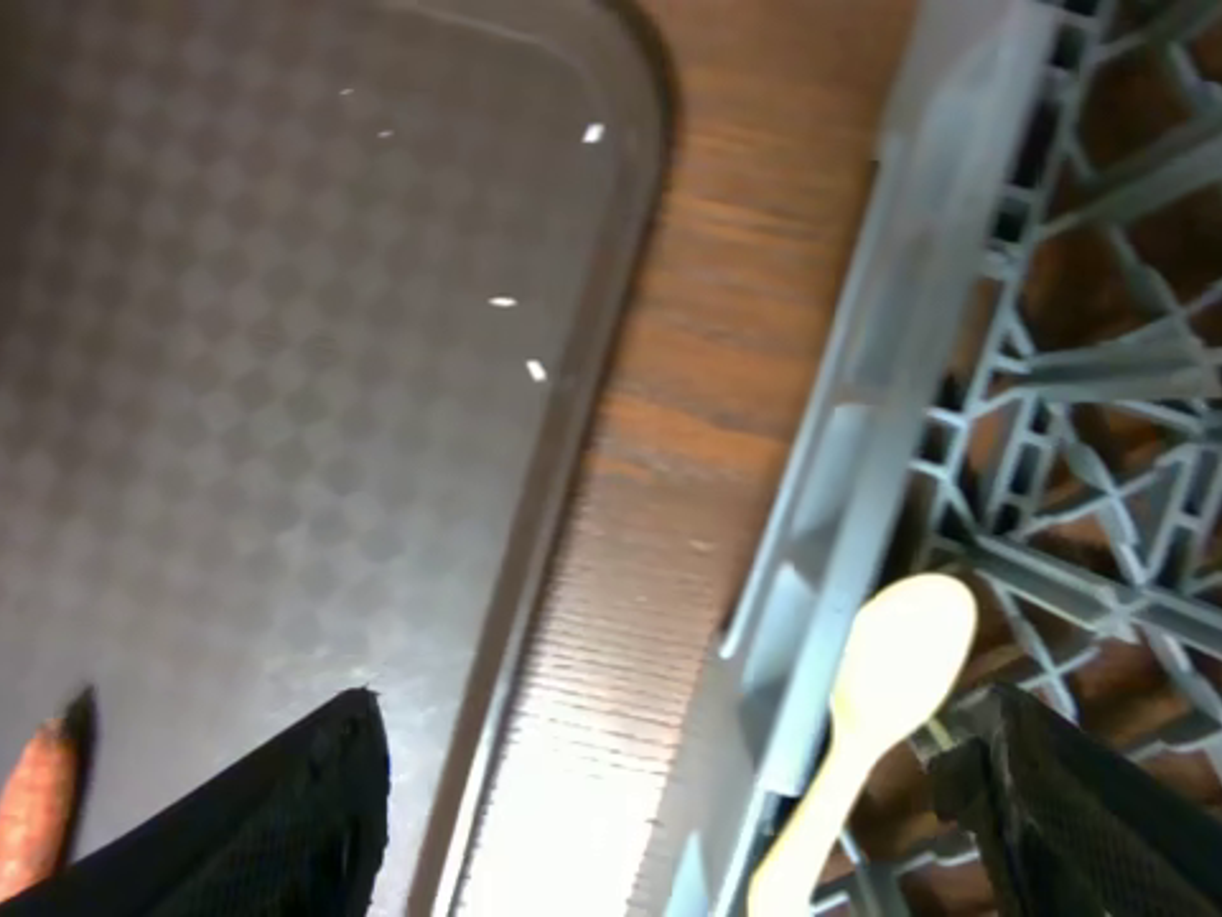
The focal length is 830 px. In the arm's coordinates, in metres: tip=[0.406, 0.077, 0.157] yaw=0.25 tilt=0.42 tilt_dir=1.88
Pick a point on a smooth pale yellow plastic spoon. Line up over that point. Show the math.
Smooth pale yellow plastic spoon: at (917, 615)
Where the gripper would land: (680, 560)
Offset right in the image ≈ 0.063 m
Offset up in the image ≈ -0.008 m
Image right, in the arm's axes = (cos(yaw), sin(yaw)) = (cos(0.25), sin(0.25)) = (0.969, 0.247)
Image up, in the arm's axes = (-sin(yaw), cos(yaw)) = (-0.247, 0.969)
Move = offset right × image right + offset up × image up = 0.063 × (0.969, 0.247) + (-0.008) × (-0.247, 0.969) = (0.063, 0.008) m
New position = tip + move = (0.406, 0.077) + (0.063, 0.008) = (0.469, 0.085) m
Length of the move = √(0.063² + 0.008²) = 0.064 m
Lined up already (within 0.02 m)? 0.064 ≥ 0.02, so no
